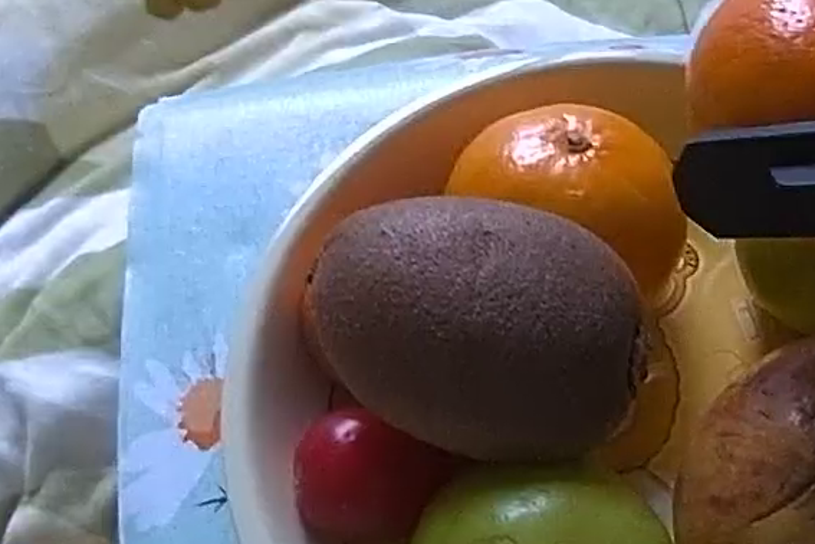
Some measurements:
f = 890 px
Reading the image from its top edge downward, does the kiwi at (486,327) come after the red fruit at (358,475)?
no
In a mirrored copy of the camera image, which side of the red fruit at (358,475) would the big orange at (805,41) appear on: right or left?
left
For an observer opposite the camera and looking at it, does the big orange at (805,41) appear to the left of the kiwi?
yes
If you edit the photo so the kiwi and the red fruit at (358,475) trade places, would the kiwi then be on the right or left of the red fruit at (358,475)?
left
